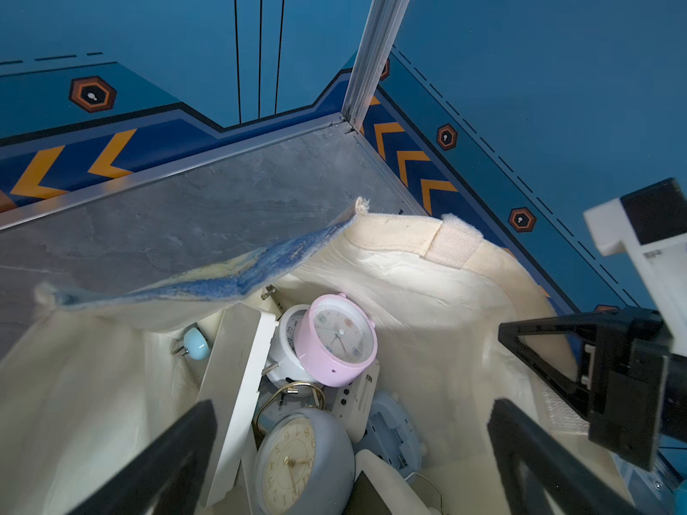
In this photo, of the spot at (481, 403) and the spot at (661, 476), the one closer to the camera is the spot at (481, 403).
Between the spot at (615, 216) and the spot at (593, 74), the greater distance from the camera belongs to the spot at (593, 74).
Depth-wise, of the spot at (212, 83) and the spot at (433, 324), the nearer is the spot at (433, 324).
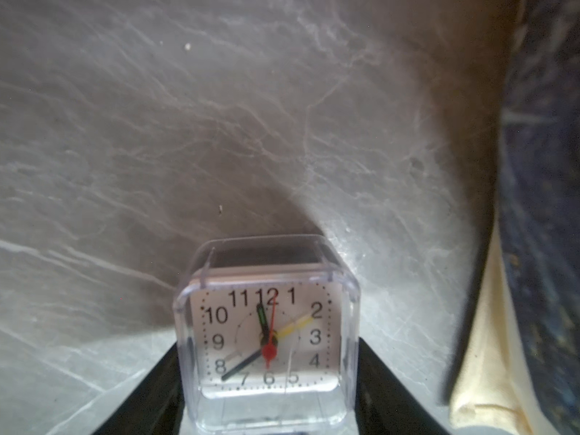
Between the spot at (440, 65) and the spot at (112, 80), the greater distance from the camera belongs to the spot at (440, 65).
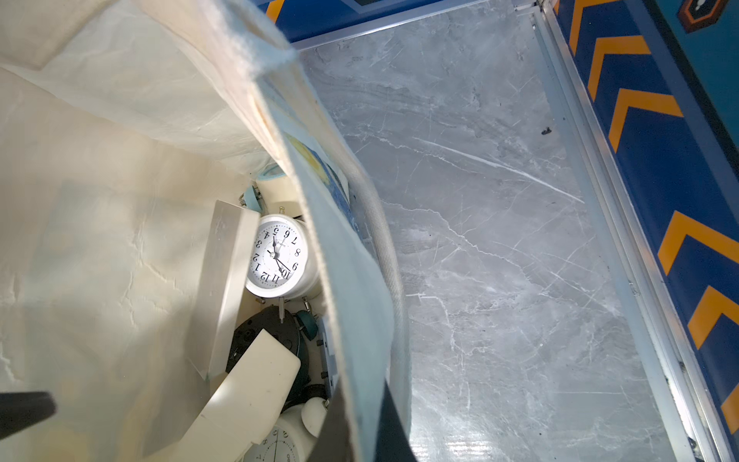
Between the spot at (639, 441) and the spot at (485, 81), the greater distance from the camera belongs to the spot at (485, 81).
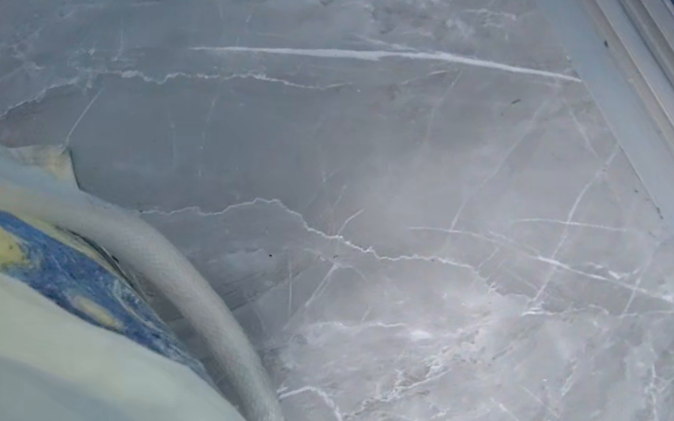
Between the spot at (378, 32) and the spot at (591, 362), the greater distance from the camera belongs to the spot at (378, 32).
